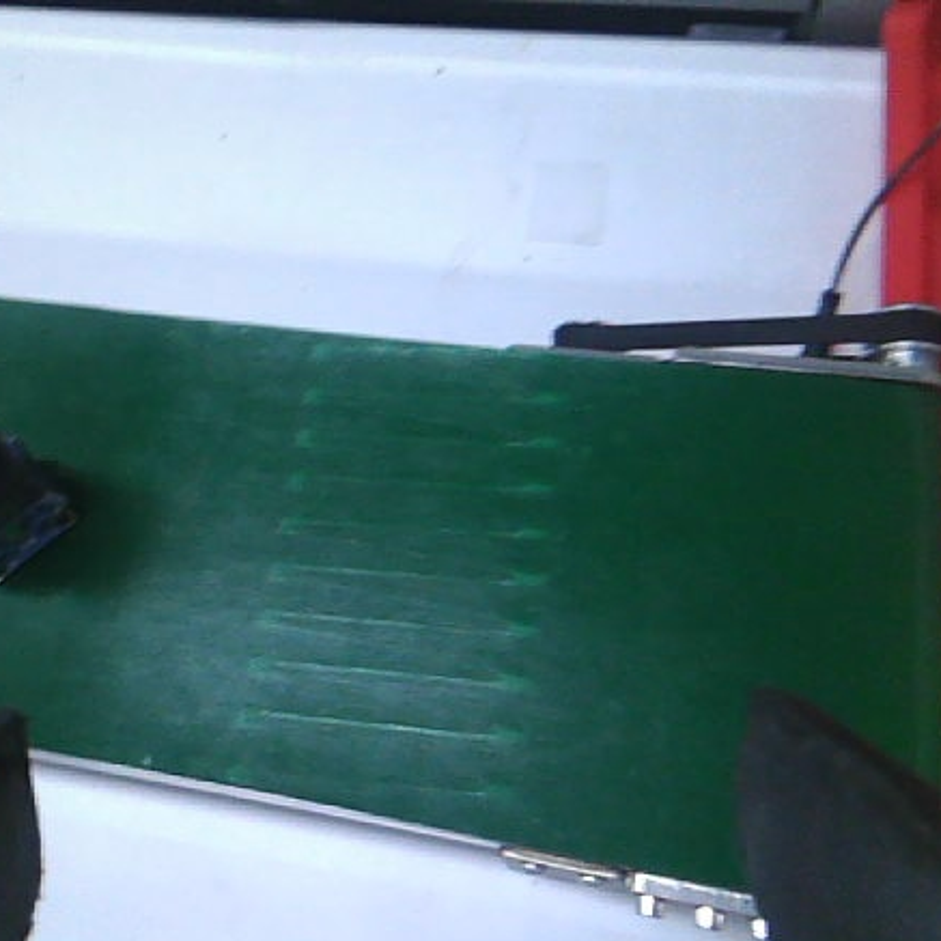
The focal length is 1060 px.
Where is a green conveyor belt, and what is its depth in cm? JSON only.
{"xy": [468, 591], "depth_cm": 30.2}
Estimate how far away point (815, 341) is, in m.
0.321
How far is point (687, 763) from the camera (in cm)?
27.7
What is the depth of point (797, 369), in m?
0.313
